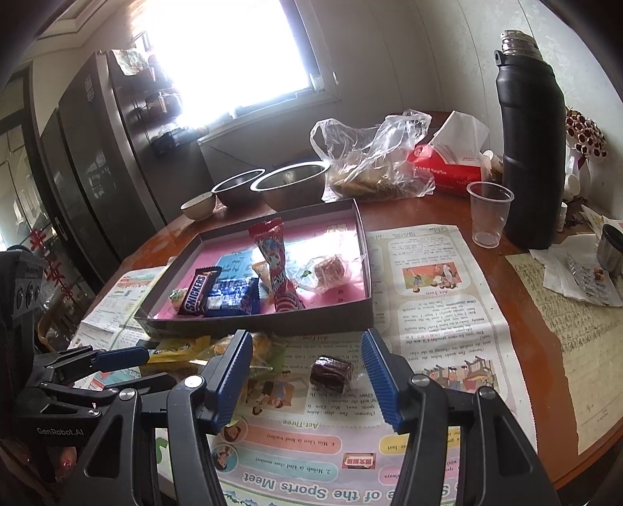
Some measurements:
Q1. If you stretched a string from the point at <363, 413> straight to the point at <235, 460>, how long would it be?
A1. about 10.9 cm

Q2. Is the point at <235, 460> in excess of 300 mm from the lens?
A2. no

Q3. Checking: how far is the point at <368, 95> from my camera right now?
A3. about 104.9 cm

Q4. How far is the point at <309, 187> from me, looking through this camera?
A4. about 43.4 cm

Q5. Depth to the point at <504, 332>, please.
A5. about 15.7 cm

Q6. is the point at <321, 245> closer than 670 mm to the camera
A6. yes

